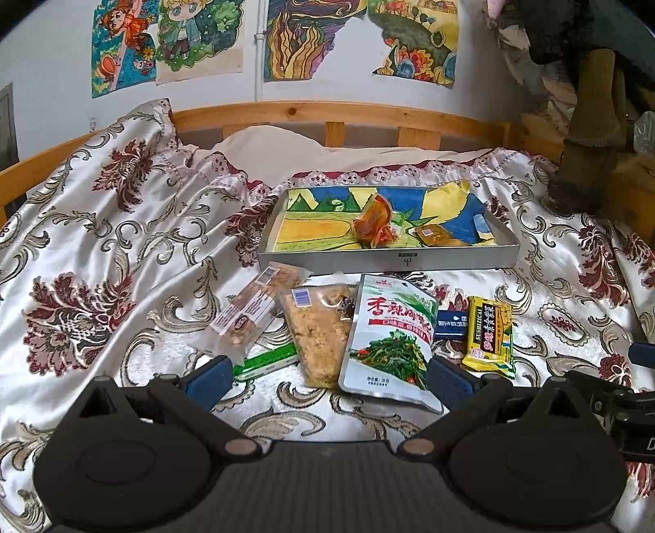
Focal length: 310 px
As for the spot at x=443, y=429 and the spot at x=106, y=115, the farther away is the spot at x=106, y=115.
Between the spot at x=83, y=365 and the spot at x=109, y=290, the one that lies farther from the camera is the spot at x=109, y=290.
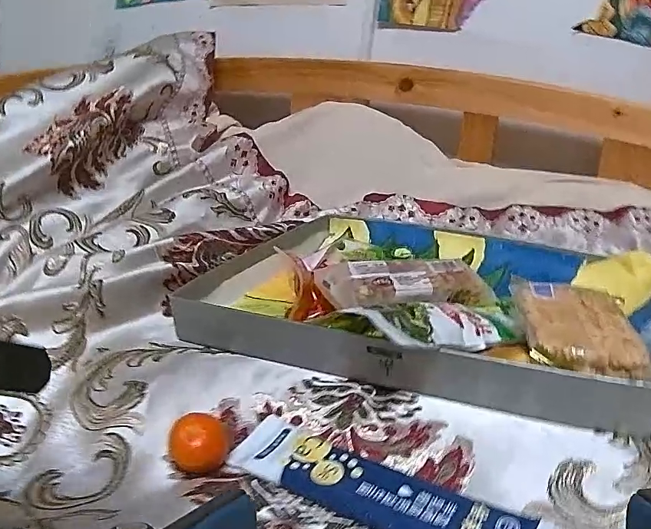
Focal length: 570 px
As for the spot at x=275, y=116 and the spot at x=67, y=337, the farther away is the spot at x=275, y=116.
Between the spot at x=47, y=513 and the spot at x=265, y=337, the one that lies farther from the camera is the spot at x=265, y=337.
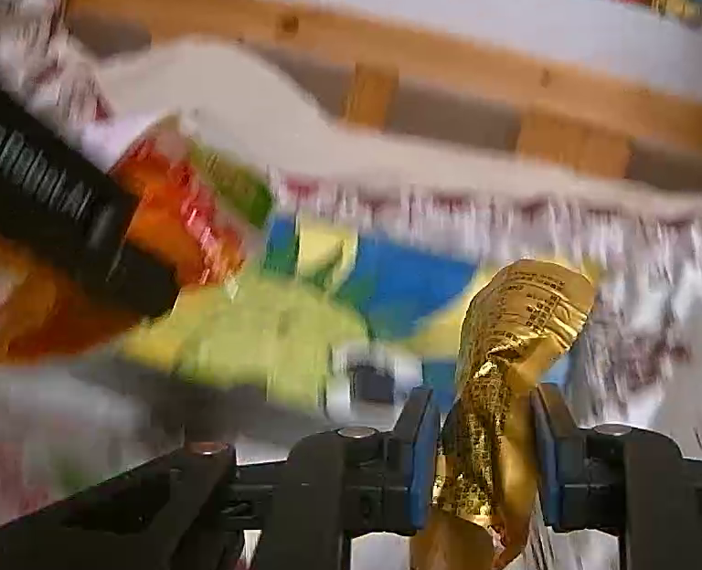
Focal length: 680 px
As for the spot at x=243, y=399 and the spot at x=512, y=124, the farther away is the spot at x=512, y=124.
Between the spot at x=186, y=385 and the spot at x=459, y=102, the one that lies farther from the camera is the spot at x=459, y=102.
